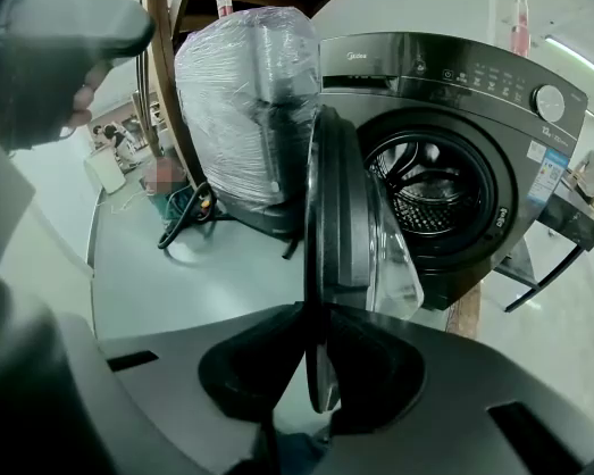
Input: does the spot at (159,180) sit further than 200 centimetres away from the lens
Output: No.
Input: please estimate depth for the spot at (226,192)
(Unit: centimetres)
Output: 95.6 centimetres.
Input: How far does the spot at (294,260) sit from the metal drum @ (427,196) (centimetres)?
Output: 77.5 centimetres.
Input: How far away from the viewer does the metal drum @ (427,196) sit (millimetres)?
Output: 708 millimetres.
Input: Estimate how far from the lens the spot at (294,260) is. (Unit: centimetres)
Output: 91.3 centimetres.
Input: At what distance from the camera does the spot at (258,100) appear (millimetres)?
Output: 525 millimetres.
